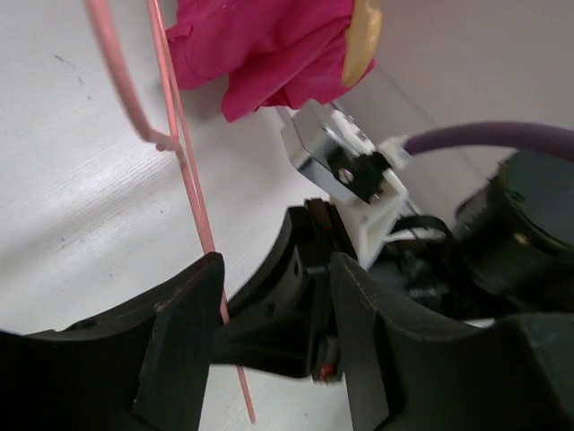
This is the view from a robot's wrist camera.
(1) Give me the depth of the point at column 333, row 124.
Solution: 0.147 metres.
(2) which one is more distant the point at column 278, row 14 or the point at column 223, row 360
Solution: The point at column 278, row 14, it's more distant.
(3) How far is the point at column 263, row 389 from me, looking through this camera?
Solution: Roughly 0.408 metres from the viewpoint.
